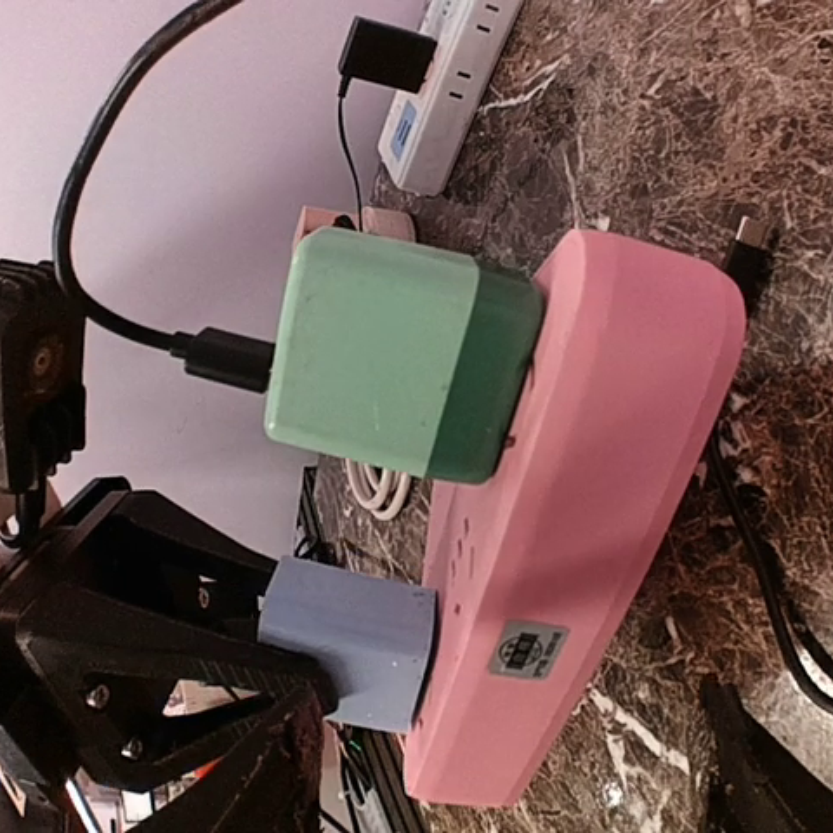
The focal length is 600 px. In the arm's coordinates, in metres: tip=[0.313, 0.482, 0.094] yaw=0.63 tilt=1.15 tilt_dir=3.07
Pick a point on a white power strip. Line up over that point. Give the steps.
White power strip: at (424, 134)
Where the gripper would land: (773, 649)
Offset right in the picture ~ -0.173 m
Offset up in the picture ~ 0.250 m
Picture right, in the arm's axes = (cos(yaw), sin(yaw)) = (cos(0.63), sin(0.63)) = (0.808, 0.589)
Picture up, in the arm's axes = (-sin(yaw), cos(yaw)) = (-0.589, 0.808)
Move = offset right * picture right + offset up * picture up = -0.173 * (0.808, 0.589) + 0.250 * (-0.589, 0.808) = (-0.287, 0.100) m
New position = tip + move = (0.313, 0.482) + (-0.287, 0.100) = (0.026, 0.582) m
Length of the move = sqrt((-0.287)**2 + 0.100**2) = 0.304 m
Lined up already (within 0.02 m)? 0.304 >= 0.02, so no
